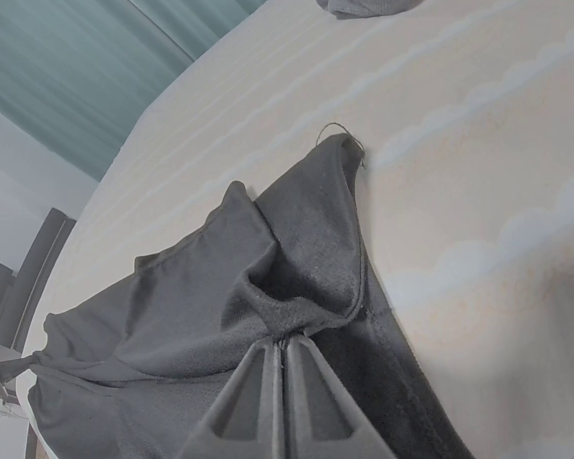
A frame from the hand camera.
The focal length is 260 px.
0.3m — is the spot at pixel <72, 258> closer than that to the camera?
Nope.
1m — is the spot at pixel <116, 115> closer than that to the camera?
Nope.
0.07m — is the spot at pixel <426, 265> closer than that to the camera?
Nope.
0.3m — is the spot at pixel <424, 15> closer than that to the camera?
Yep.
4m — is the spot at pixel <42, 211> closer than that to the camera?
Yep.
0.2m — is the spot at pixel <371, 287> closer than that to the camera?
Yep.
